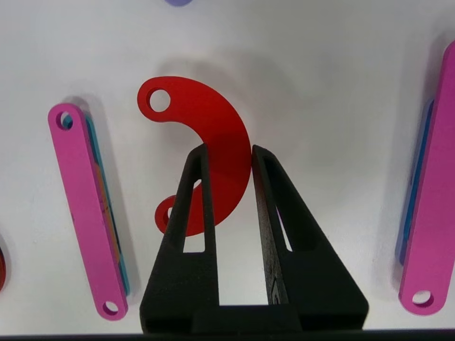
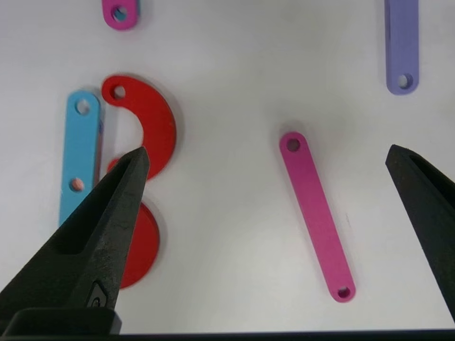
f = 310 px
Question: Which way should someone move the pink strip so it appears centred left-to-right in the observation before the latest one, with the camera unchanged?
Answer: right

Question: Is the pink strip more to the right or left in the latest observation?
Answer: right

